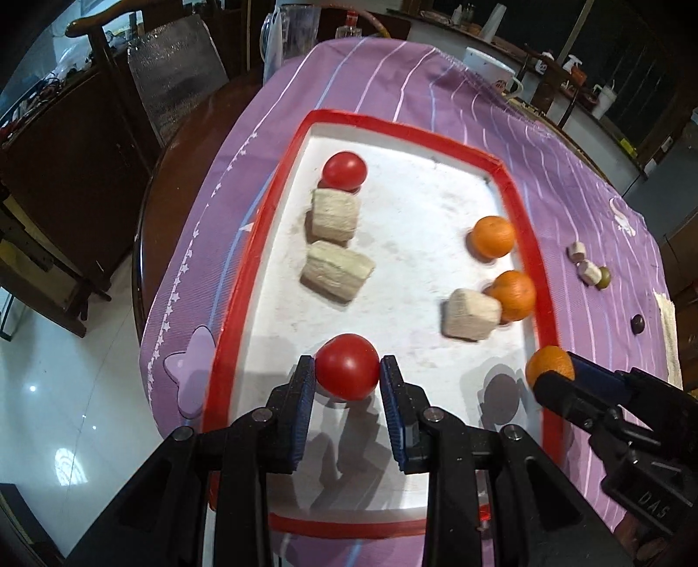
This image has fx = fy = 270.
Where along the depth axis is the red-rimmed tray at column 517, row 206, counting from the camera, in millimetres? 200 mm, roughly.
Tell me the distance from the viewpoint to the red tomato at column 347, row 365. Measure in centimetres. Maybe 11.1 cm.
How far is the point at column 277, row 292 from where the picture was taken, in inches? 6.1 in from the camera.
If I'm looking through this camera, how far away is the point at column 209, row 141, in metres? Depth: 0.250 m.
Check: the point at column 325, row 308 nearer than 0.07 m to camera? no
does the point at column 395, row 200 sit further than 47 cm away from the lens no
